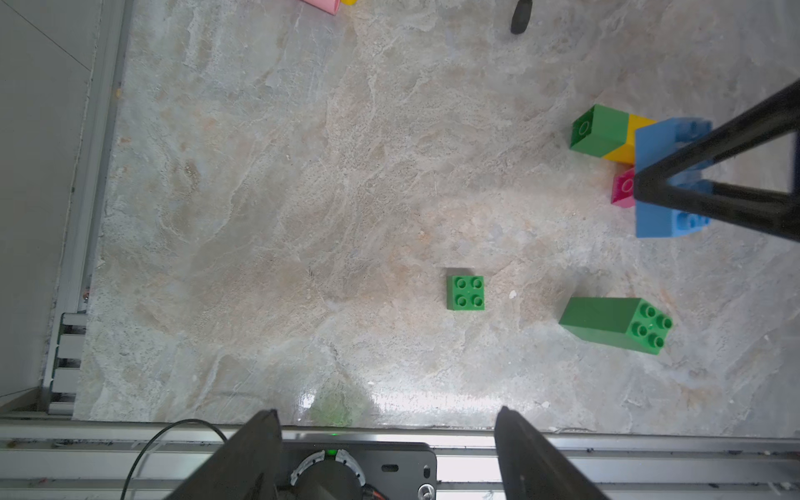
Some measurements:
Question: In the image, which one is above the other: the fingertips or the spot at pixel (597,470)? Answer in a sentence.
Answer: In the image, the fingertips are above the spot at pixel (597,470).

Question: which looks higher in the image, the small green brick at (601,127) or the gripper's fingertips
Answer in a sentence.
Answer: In the image, the small green brick at (601,127) appears higher than the gripper's fingertips.

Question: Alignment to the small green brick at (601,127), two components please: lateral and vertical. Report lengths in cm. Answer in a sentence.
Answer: To line the gripper up with the small green brick at (601,127), it should move 21.8 cm to the right and 7.5 cm up.

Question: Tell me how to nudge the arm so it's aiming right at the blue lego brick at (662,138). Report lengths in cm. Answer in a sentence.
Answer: To aim the arm at the blue lego brick at (662,138), jog it 17.3 cm to the right and 7.5 cm up.

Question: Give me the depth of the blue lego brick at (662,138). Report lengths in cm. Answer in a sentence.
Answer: The distance between the lens and the blue lego brick at (662,138) is 17.6 cm.

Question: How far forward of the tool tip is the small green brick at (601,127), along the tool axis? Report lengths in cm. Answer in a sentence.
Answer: Only counting the approach direction, the small green brick at (601,127) is forward of the fingertip plane by 24.9 cm.

